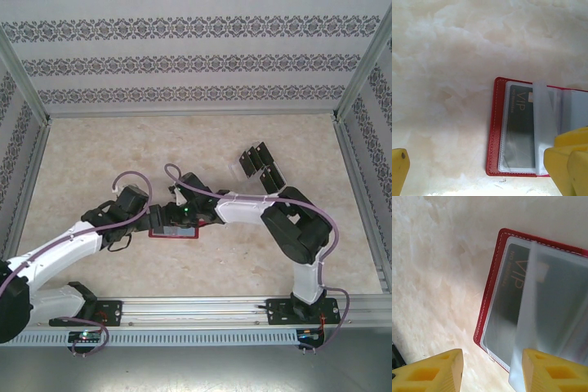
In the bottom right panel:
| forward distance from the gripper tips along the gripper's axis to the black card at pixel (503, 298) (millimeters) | 42 |
